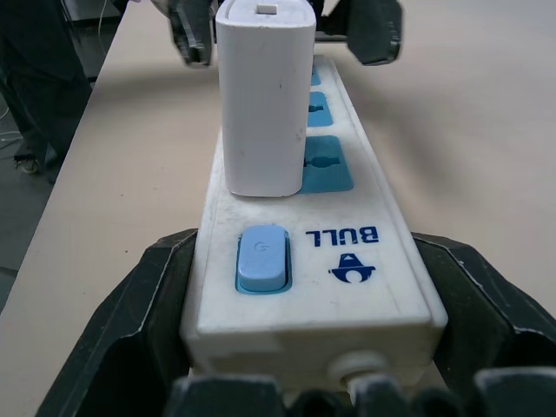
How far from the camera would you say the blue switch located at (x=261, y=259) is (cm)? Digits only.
7.7
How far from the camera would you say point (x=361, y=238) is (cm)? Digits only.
8.4
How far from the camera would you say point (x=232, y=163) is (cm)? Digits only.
9.2
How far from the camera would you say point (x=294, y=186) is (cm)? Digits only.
9.7
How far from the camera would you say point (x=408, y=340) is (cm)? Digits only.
7.0
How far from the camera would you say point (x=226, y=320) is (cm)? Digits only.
6.9
